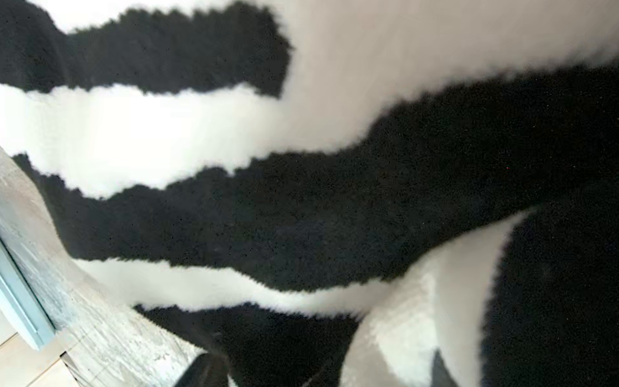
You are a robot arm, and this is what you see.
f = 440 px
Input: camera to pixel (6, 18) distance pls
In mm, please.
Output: Approx. 132 mm
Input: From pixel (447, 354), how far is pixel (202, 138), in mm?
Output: Approx. 67 mm
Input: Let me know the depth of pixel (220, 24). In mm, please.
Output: Approx. 81 mm
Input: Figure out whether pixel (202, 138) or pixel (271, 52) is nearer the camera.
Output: Pixel (271, 52)
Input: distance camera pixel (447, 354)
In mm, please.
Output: Approx. 71 mm
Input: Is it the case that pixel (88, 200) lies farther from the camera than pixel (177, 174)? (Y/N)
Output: Y
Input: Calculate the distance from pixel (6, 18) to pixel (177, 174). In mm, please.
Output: Approx. 75 mm
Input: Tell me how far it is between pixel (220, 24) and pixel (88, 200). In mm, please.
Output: Approx. 93 mm
